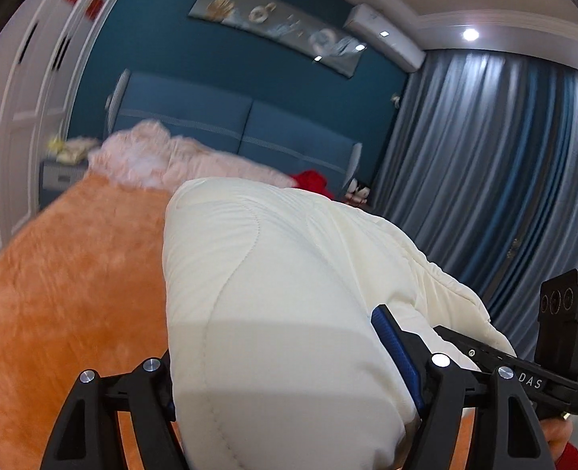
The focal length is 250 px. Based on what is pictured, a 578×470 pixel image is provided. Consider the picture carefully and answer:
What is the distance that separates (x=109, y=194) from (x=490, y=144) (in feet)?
7.339

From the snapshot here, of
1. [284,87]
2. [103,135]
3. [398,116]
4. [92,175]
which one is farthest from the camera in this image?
[398,116]

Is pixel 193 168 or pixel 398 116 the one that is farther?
pixel 398 116

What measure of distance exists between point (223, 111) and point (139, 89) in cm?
62.7

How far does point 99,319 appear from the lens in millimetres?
353

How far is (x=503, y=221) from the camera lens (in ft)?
3.616

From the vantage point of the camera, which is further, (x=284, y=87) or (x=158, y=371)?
(x=284, y=87)

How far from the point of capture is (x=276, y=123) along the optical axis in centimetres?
165.7

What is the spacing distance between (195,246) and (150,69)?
1813 mm

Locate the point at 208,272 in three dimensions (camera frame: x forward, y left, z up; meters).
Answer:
(0.105, 0.036, -0.016)

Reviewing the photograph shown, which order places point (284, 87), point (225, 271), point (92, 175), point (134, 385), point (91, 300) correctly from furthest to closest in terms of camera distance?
point (284, 87), point (92, 175), point (91, 300), point (225, 271), point (134, 385)

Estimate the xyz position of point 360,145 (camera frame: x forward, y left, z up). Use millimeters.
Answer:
(1940, -599, 767)

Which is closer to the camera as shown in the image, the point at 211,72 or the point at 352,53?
the point at 211,72

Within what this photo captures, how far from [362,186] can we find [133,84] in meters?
2.077

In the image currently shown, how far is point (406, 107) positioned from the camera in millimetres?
1982

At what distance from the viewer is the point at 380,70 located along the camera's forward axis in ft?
6.051

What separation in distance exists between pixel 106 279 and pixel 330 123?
6.233 ft

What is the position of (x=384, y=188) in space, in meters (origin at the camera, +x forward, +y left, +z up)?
(2.166, -0.888, 0.444)

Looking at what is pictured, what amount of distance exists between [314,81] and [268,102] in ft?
1.429

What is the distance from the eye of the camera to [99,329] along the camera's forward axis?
332 mm

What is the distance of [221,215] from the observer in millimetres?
134

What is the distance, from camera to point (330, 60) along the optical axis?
1664mm

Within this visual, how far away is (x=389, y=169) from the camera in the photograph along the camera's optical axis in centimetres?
213.5
